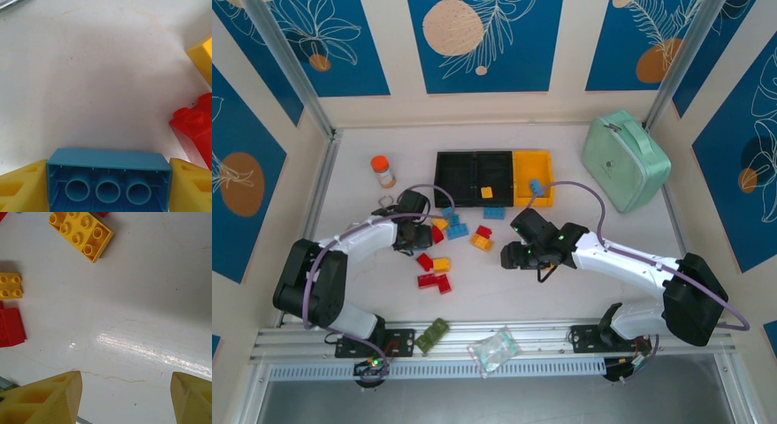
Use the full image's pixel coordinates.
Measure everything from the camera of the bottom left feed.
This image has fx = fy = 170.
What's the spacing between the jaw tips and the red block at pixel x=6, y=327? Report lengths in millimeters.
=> 191 mm
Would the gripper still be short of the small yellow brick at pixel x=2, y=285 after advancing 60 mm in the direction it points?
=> yes
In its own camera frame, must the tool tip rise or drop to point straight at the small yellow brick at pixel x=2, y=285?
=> up
